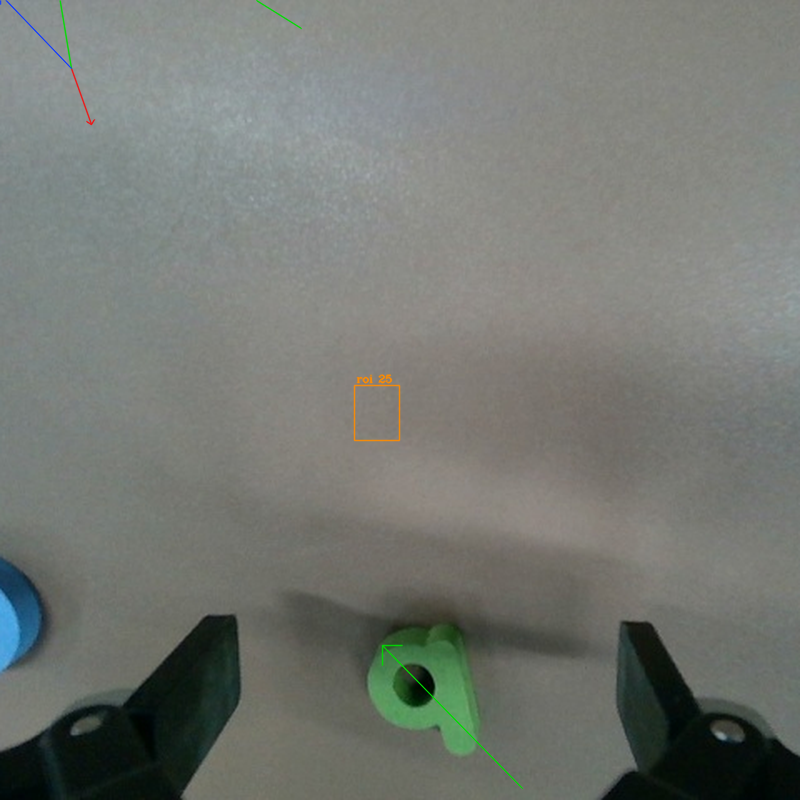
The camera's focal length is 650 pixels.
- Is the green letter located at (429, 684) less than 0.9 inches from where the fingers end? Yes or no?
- Yes.
